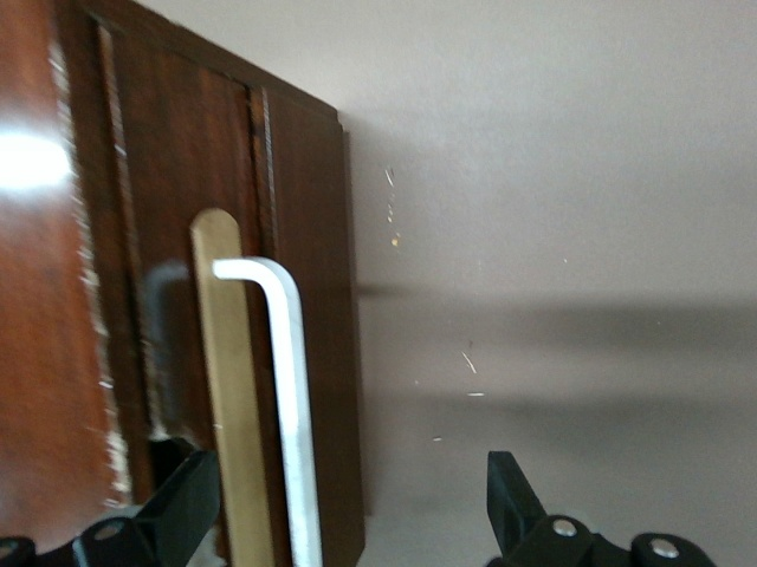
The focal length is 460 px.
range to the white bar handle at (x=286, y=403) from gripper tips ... 3.9 centimetres
